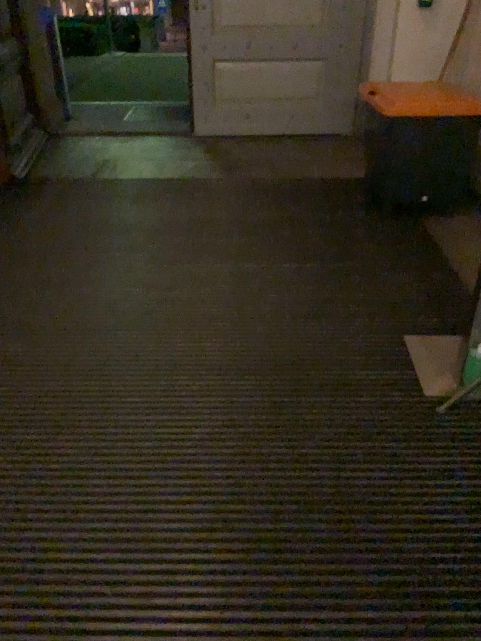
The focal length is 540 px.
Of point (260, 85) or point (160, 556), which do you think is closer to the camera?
point (160, 556)

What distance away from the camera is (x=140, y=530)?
1562 mm

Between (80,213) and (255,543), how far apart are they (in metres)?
2.79

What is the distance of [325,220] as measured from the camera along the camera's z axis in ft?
11.6

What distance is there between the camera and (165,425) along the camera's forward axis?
1.93m

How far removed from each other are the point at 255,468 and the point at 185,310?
1.04 meters

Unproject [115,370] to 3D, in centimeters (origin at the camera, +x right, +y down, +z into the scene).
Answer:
(-51, 23, 220)

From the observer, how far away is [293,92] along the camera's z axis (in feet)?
16.1

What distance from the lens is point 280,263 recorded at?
3027mm

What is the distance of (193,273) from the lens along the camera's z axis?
2.93m

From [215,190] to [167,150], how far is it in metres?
1.16

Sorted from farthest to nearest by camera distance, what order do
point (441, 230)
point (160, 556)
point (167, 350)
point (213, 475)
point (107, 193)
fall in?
1. point (107, 193)
2. point (441, 230)
3. point (167, 350)
4. point (213, 475)
5. point (160, 556)

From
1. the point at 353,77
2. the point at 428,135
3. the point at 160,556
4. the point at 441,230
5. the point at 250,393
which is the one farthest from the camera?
the point at 353,77

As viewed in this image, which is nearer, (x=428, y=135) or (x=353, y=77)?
(x=428, y=135)

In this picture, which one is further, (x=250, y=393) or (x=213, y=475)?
(x=250, y=393)

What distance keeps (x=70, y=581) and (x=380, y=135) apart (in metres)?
2.84

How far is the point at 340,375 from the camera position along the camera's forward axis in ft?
7.10

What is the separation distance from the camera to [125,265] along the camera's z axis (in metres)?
3.00

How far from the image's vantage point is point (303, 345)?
234cm

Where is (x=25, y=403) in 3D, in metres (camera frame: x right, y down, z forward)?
(-0.81, 0.34, 2.04)

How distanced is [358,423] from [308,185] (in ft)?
8.45

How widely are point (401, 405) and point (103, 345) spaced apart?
4.16 ft

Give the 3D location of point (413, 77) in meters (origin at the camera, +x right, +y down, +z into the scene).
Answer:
(1.35, -1.83, 4.16)
